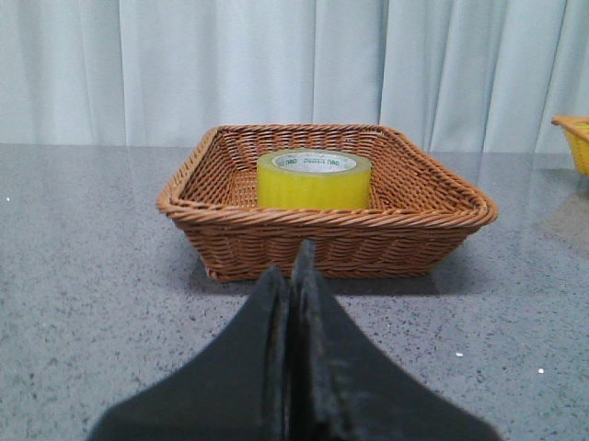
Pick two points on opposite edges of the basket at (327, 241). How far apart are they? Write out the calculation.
Actual span: about 23.8 cm
Edges: (157, 205), (488, 197)
Span in the image = sqrt((488 - 157)^2 + (205 - 197)^2) = 331 px
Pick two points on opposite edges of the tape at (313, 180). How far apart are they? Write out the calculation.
Actual span: about 10.6 cm
Edges: (257, 179), (370, 179)
Span in the image = 370 - 257 = 113 px
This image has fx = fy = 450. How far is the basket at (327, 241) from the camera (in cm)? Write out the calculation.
Depth = focal length * actual span / span in the image = 450 * 23.8 / 331 = 32.4 cm
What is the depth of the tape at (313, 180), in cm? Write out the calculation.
Depth = focal length * actual span / span in the image = 450 * 10.6 / 113 = 42.2 cm
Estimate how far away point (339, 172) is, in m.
0.401
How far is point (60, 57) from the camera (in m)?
0.725
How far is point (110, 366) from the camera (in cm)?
25.0
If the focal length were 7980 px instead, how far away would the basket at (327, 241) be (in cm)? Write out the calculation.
Depth = focal length * actual span / span in the image = 7980 * 23.8 / 331 = 573.8 cm
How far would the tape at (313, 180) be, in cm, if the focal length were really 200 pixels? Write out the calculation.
Depth = focal length * actual span / span in the image = 200 * 10.6 / 113 = 18.8 cm
